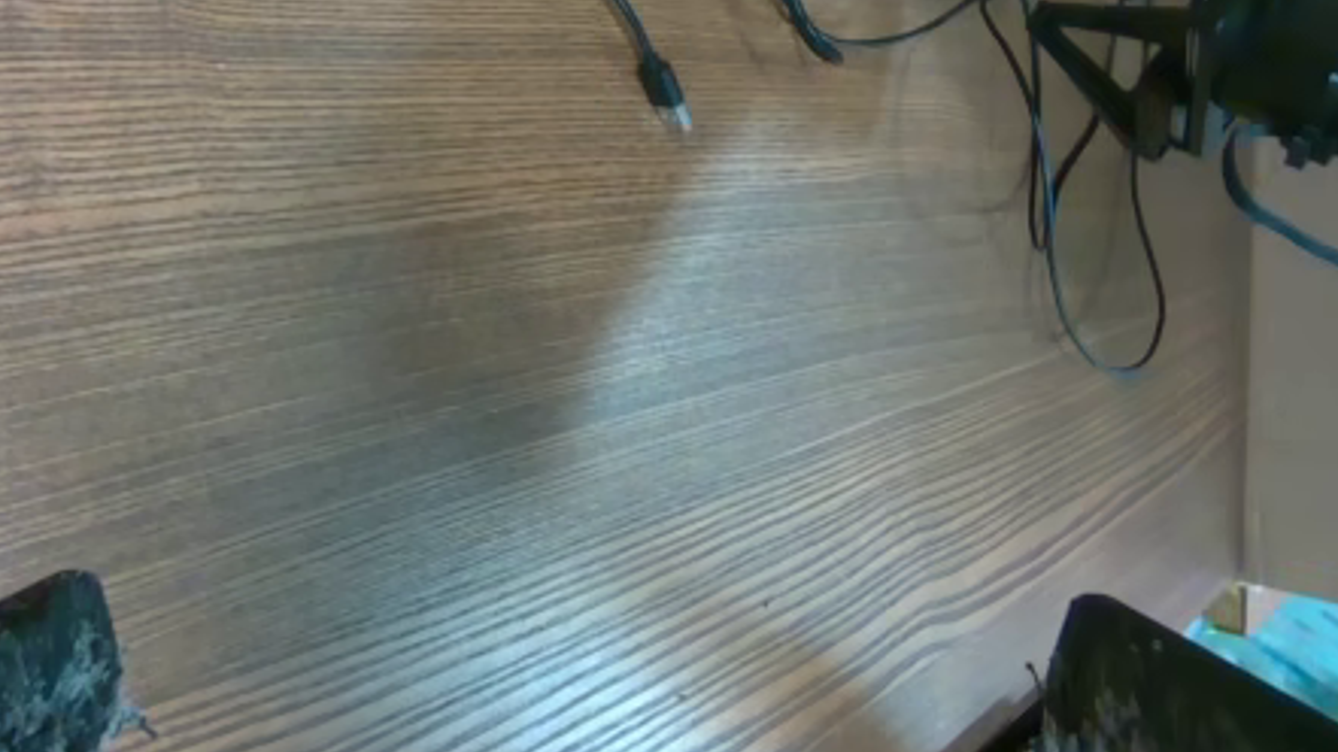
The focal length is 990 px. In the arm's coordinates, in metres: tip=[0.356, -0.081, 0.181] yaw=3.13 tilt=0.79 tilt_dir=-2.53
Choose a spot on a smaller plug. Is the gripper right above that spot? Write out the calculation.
Smaller plug: at (659, 74)
Where the gripper would land: (92, 396)
Gap right in the picture ≈ 0.191 m
Gap up in the picture ≈ 0.105 m
Picture right, in the arm's axes = (cos(yaw), sin(yaw)) = (cos(3.13), sin(3.13)) = (-1.000, 0.012)
Picture up, in the arm's axes = (-sin(yaw), cos(yaw)) = (-0.012, -1.000)
Move = gap right × picture right + gap up × picture up = 0.191 × (-1.000, 0.012) + 0.105 × (-0.012, -1.000) = (-0.192, -0.103) m
Target = tip + move = (0.356, -0.081) + (-0.192, -0.103) = (0.164, -0.184) m
Length of the move = √((-0.192)² + (-0.103)²) = 0.218 m
Lined up (within 0.02 m)? 0.218 ≥ 0.02, so no
